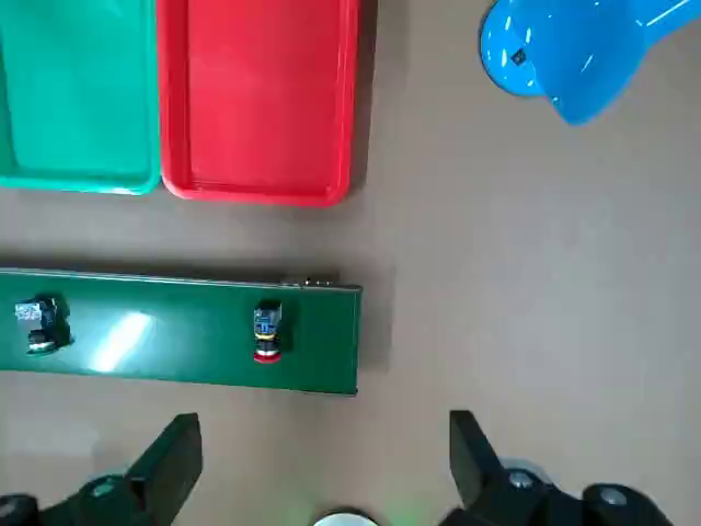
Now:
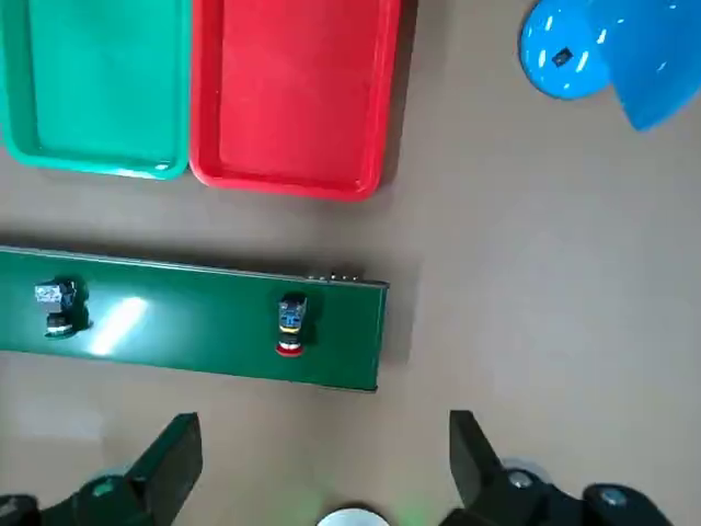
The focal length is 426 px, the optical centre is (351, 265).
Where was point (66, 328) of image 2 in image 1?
[47, 344]
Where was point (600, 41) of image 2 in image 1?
[527, 41]
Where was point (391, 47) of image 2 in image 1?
[352, 54]
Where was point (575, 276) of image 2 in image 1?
[551, 271]
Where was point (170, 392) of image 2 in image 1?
[157, 404]
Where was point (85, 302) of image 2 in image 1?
[67, 319]
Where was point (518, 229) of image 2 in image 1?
[491, 227]
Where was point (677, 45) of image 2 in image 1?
[600, 42]
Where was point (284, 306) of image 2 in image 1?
[258, 313]
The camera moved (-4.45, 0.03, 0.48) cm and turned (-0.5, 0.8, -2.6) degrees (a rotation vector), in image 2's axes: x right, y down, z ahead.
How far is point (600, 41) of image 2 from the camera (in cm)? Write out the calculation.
Same point in image 1: (527, 41)
Lens distortion: small
Corrected for the turn = (527, 41) rotated by (0.5, -0.8, 2.6) degrees = (531, 46)
Shift in x = 531 - 600 = -69 px
Pixels from centre = 531 - 351 = 180 px
Depth = (focal length * move right - pixels from centre * move ahead) / shift = (426 * (-4.45) - 180 * 0.48) / (-69) = (-1895.7 - 86.4) / (-69) = -1982.1 / (-69) = 28.7 cm
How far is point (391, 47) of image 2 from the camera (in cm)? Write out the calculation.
Same point in image 1: (352, 54)
Lens distortion: small
Corrected for the turn = (352, 54) rotated by (0.5, -0.8, 2.6) degrees = (356, 50)
Shift in x = 356 - 391 = -35 px
Pixels from centre = 356 - 351 = 5 px
Depth = (focal length * move right - pixels from centre * move ahead) / shift = (426 * (-4.45) - 5 * 0.48) / (-35) = (-1895.7 - 2.4) / (-35) = -1898.1 / (-35) = 54.2 cm
